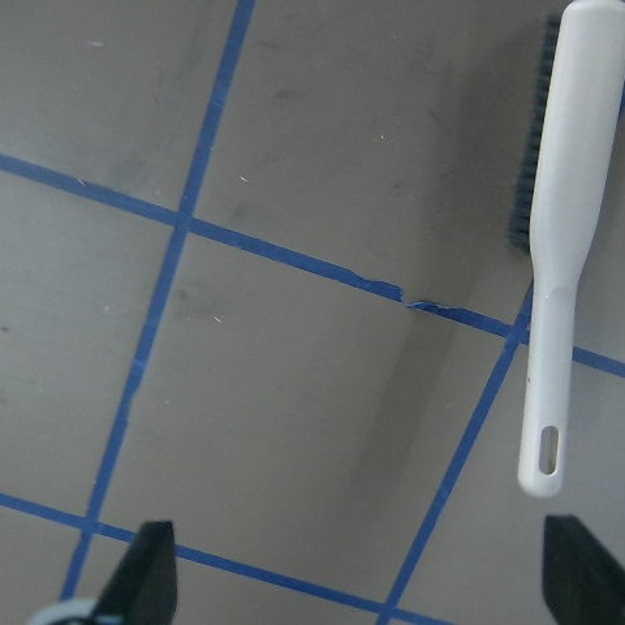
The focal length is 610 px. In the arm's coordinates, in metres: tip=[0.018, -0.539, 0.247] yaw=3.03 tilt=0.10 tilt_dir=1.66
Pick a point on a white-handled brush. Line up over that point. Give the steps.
White-handled brush: pixel (564, 195)
Spot straight below the gripper: (323, 325)
Gap right in the image ≈ 0.135 m
Gap up in the image ≈ 0.083 m
Image right, in the arm's axes = (cos(yaw), sin(yaw)) = (cos(3.03), sin(3.03)) = (-0.994, 0.111)
Image up, in the arm's axes = (-sin(yaw), cos(yaw)) = (-0.111, -0.994)
Move = gap right × image right + gap up × image up = 0.135 × (-0.994, 0.111) + 0.083 × (-0.111, -0.994) = (-0.143, -0.068) m
Target = tip + move = (0.018, -0.539) + (-0.143, -0.068) = (-0.125, -0.607) m
Length of the move = √((-0.143)² + (-0.068)²) = 0.158 m
Lined up already (within 0.02 m)? 0.158 ≥ 0.02, so no
